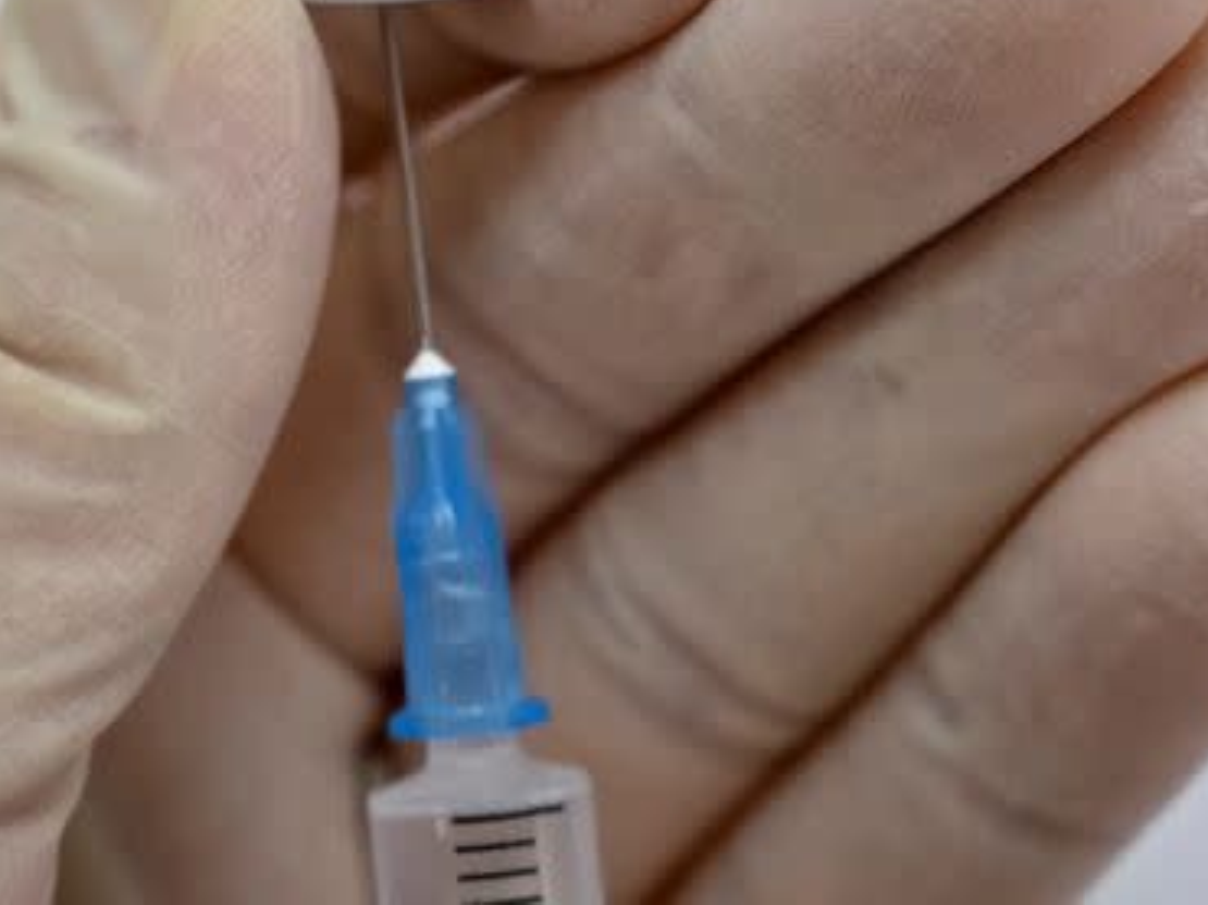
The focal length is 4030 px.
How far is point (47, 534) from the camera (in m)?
0.202
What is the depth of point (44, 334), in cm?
20.4
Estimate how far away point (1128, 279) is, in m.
0.207
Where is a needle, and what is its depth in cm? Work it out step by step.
Location: (406, 171)
Edge pixels: (386, 4), (429, 344)
Size in pixels = sqrt((429 - 386)^2 + (344 - 4)^2) = 343 px
Physical size: about 1.8 cm
Distance = focal length * physical size / size in pixels = 4030 * 1.8 / 343 = 21.1 cm
